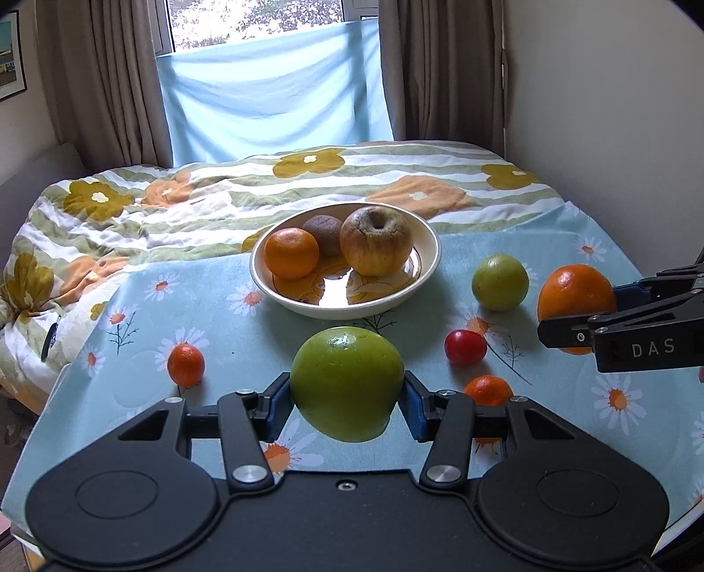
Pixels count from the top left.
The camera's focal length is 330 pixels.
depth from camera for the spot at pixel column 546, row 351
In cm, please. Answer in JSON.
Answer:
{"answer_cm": 25.6}
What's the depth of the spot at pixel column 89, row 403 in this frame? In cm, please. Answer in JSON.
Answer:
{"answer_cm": 24.9}
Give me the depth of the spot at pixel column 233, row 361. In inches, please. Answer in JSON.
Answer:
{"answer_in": 11.2}
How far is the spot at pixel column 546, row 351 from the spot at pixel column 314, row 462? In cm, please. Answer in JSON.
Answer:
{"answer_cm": 21.9}
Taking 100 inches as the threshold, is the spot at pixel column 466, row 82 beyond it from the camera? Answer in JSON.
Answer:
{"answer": false}
